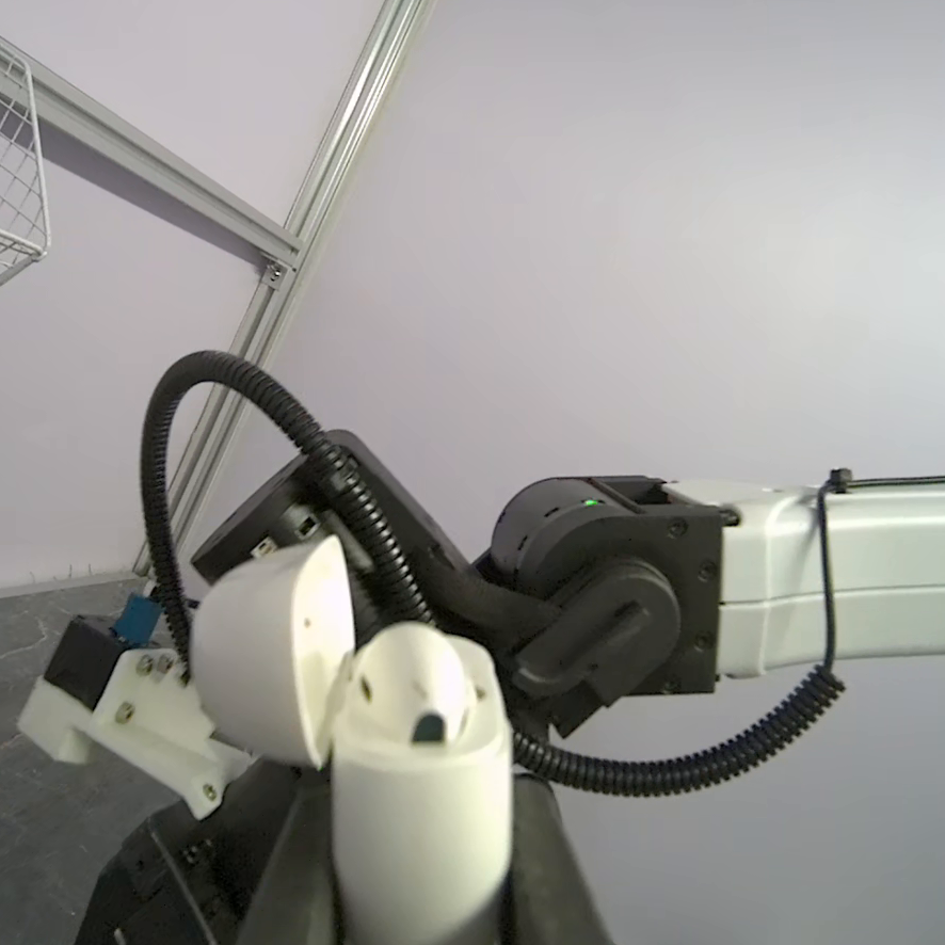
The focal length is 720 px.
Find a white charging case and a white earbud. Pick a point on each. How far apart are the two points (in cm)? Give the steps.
White charging case: pixel (420, 826), depth: about 7.2 cm
White earbud: pixel (420, 682), depth: about 7.8 cm
Offset across the image: about 1.1 cm
Depth offset = 7.8 - 7.2 = 0.6 cm
Straight-line distance = sqrt(offset across the image^2 + depth offset^2) = sqrt(1.1^2 + 0.6^2) = 1.3 cm
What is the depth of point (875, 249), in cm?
66.0
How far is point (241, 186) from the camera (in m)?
0.728
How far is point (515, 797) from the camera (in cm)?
9.0
